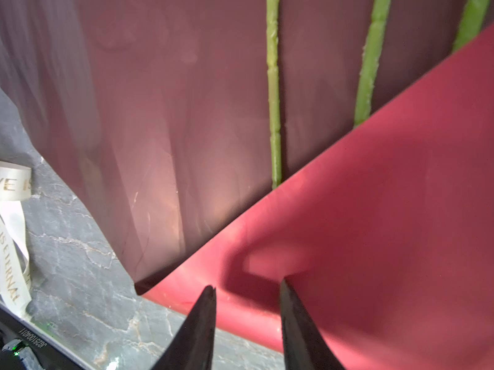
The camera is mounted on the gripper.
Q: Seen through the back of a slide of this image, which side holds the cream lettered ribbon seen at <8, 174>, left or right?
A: right
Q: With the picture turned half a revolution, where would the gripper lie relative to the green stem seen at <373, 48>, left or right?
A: right
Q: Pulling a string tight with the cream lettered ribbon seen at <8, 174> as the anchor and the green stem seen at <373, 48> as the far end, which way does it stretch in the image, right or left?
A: right
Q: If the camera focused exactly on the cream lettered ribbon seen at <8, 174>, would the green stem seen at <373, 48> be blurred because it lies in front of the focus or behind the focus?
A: in front of the focus
